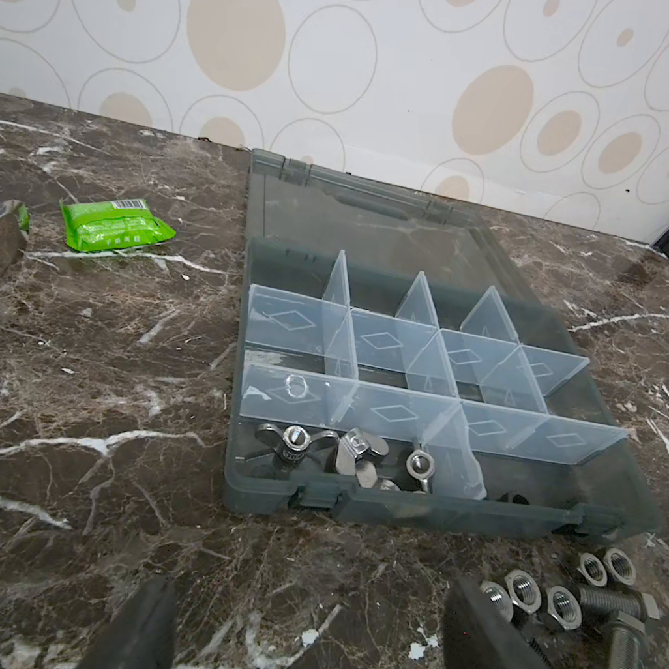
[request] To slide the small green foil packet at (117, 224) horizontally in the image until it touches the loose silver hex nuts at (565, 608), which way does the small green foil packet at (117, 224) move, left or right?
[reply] Right.
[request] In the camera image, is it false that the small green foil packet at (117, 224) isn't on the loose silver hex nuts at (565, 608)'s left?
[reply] Yes.
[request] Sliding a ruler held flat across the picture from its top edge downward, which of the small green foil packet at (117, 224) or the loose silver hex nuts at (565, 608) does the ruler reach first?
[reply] The small green foil packet.
